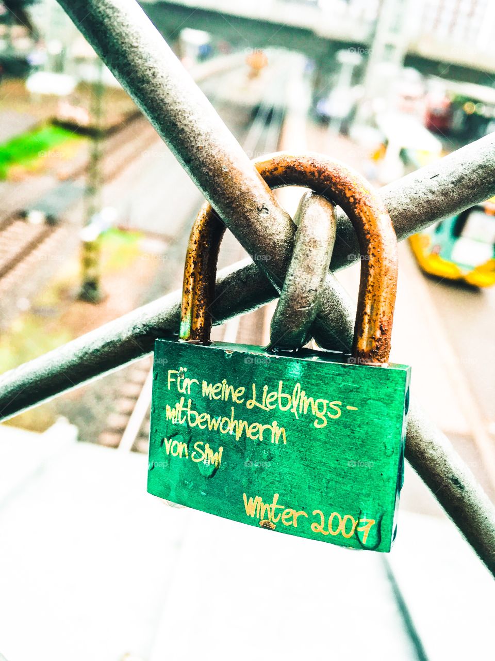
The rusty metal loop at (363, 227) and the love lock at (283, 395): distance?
It's about 3.4cm.
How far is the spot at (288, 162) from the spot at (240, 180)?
It's about 1.3cm.
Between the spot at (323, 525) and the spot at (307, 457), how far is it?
Straight line: 1.3cm.
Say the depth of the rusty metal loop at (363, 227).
11.7cm from the camera.
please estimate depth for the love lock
13.0cm, roughly.
